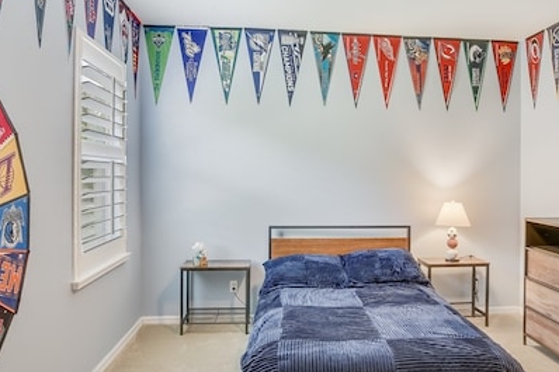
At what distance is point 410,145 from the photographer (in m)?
4.16

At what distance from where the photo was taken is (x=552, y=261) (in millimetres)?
3116

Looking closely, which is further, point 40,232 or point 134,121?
point 134,121

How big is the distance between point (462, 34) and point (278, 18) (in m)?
1.80

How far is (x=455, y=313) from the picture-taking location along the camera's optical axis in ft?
9.04

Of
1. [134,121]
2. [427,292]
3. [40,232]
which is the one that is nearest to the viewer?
[40,232]

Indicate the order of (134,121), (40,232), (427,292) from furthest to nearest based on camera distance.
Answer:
(134,121) → (427,292) → (40,232)

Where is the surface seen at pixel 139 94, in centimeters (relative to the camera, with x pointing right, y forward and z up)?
(-129, 404, 85)

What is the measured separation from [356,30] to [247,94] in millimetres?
1197

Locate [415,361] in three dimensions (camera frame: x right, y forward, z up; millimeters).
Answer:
(688, 2126, -885)

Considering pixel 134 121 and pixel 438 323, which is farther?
pixel 134 121

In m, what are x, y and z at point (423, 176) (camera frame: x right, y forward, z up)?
(1.45, 4.18, 0.10)

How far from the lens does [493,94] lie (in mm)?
4181

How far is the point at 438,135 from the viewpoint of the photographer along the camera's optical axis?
4.17 m

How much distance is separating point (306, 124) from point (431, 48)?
58.0 inches

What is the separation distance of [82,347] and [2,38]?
1.88 m

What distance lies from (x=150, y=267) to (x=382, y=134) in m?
2.58

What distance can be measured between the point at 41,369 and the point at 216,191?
2105 millimetres

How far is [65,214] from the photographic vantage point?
2591mm

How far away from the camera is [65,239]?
8.47ft

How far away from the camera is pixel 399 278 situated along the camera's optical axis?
11.5 feet

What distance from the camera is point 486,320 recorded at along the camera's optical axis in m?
3.92

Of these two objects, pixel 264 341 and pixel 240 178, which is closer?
pixel 264 341
